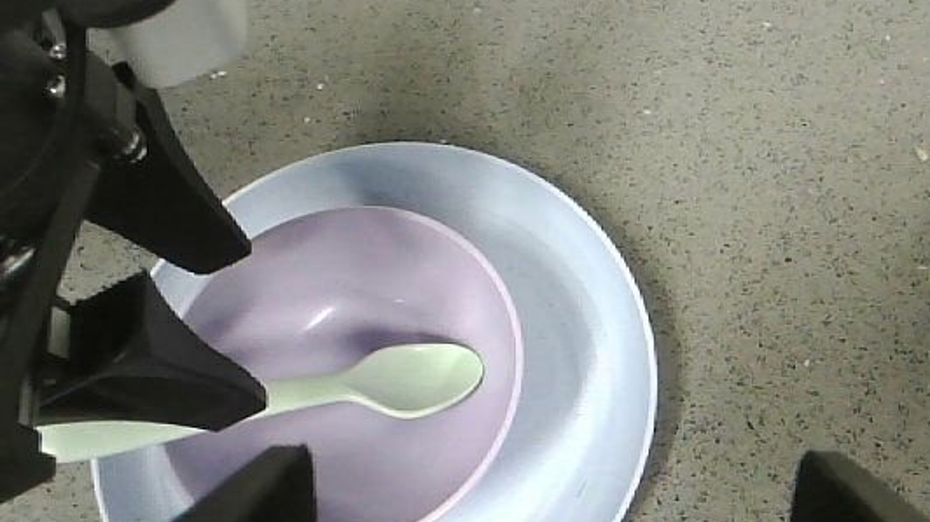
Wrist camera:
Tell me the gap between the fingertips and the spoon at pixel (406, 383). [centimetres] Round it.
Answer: 23
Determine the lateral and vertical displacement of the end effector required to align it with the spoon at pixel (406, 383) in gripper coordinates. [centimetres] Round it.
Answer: left by 6, down by 9
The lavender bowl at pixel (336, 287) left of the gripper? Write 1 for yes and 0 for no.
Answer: 1
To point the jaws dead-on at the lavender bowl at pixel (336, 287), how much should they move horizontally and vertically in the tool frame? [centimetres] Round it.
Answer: left by 9, down by 6
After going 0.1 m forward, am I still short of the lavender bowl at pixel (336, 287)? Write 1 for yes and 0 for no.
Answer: 1
